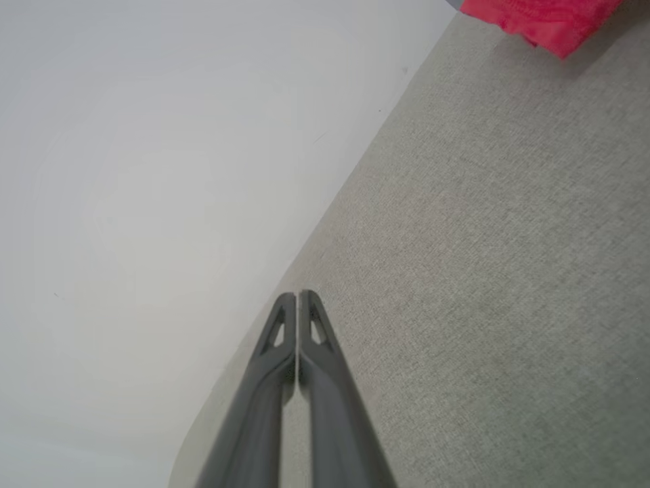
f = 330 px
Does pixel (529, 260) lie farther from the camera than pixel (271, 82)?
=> no
